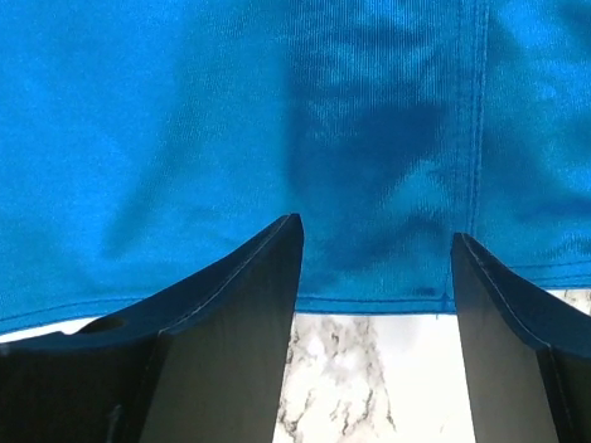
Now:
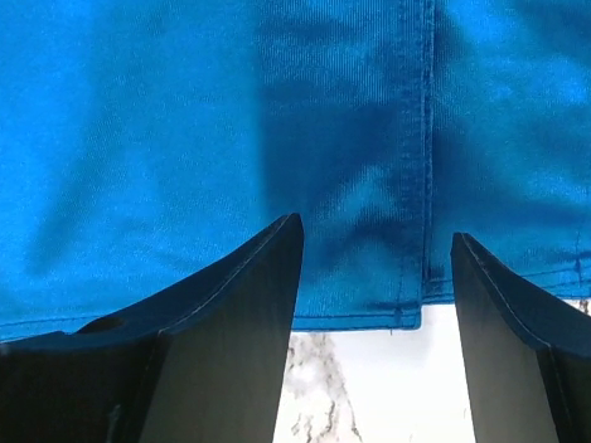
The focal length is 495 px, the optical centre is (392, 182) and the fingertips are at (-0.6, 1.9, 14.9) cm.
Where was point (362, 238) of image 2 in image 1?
[413, 226]
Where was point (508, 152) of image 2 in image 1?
[551, 148]
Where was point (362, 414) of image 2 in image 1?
[397, 403]
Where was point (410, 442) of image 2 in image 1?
[440, 432]
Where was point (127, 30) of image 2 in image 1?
[212, 34]
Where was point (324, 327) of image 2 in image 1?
[375, 311]
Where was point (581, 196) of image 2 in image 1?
out of view
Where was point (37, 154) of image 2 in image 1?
[121, 145]
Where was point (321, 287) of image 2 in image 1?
[373, 272]
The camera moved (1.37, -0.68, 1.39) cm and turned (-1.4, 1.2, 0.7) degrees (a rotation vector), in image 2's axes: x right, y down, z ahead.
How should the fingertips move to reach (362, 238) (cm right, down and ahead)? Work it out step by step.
In image 1: (413, 226)
Lens distortion: small
Without the rotation = (413, 226) rotated by (1.4, -1.2, -0.7) degrees = (403, 214)
Shift in x = 403 - 362 = 41 px
Pixels from centre = 403 - 392 = 11 px
Depth = (focal length * move right - pixels from centre * move ahead) / shift = (495 * 1.37 - 11 * 1.39) / 41 = (678.15 - 15.29) / 41 = 662.86 / 41 = 16.2 cm
Right of the camera = (x - centre x) * depth / focal length = (362 - 392) * 16.2 / 495 = -1.0 cm
Down from the camera = (y - centre y) * depth / focal length = (238 - 182) * 16.2 / 495 = 1.8 cm
From the fingertips = (right, down, depth) - fingertips = (-1.0, 1.8, 16.2) - (-0.6, 1.9, 14.9) = (-0.4, -0.1, 1.3) cm
Is that point where the fingertips would close? maybe
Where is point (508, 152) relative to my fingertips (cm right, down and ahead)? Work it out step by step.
In image 1: (551, 148)
Lens distortion: small
Without the rotation = (551, 148) rotated by (1.4, -1.2, -0.7) degrees = (539, 134)
Shift in x = 539 - 508 = 31 px
Pixels from centre = 539 - 392 = 147 px
Depth = (focal length * move right - pixels from centre * move ahead) / shift = (495 * 1.37 - 147 * 1.39) / 31 = (678.15 - 204.33) / 31 = 473.82 / 31 = 15.3 cm
Right of the camera = (x - centre x) * depth / focal length = (508 - 392) * 15.3 / 495 = 3.6 cm
Down from the camera = (y - centre y) * depth / focal length = (152 - 182) * 15.3 / 495 = -0.9 cm
From the fingertips = (right, down, depth) - fingertips = (3.6, -0.9, 15.3) - (-0.6, 1.9, 14.9) = (4.2, -2.8, 0.4) cm
Is that point where the fingertips would close? no
